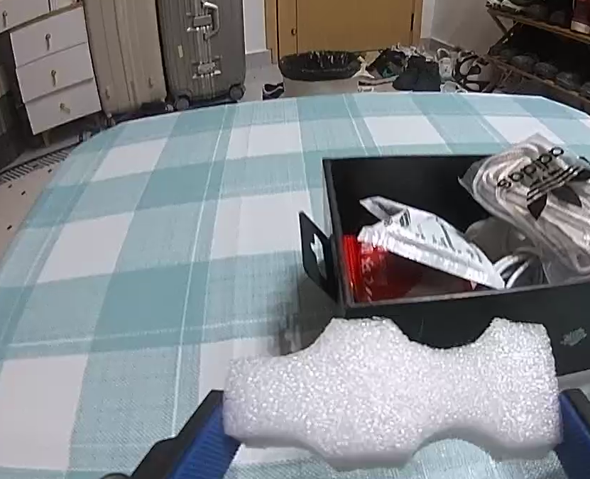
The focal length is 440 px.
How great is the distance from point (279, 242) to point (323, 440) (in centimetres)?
21.8

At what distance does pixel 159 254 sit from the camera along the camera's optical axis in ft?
1.032

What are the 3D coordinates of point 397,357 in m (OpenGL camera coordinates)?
(0.027, -0.032, -0.111)

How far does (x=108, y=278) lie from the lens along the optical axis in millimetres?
298

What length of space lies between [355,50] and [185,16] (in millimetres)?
1178

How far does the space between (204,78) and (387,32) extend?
1.252 m

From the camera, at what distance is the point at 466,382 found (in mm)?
104

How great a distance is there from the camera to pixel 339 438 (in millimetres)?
100

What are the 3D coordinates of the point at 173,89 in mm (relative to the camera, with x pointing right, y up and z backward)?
(-553, 646, -1784)

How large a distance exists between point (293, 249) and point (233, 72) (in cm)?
169.7

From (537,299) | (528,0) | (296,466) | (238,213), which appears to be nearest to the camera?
(537,299)

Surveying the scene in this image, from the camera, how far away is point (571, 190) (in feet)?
0.620

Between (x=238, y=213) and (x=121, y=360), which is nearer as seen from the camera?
(x=121, y=360)

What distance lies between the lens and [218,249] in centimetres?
31.2

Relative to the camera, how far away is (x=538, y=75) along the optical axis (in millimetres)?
1366

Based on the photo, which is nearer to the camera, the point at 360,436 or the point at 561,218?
the point at 360,436

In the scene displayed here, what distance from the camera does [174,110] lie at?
181.2 cm

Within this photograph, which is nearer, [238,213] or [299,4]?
[238,213]

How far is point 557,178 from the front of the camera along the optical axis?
198 millimetres

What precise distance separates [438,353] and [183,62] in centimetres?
185.1

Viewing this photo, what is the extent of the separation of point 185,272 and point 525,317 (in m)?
0.218

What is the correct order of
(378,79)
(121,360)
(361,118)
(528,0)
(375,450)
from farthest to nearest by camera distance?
(378,79)
(528,0)
(361,118)
(121,360)
(375,450)

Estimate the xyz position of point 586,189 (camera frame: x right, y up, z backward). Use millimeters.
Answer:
(145, 28, -184)
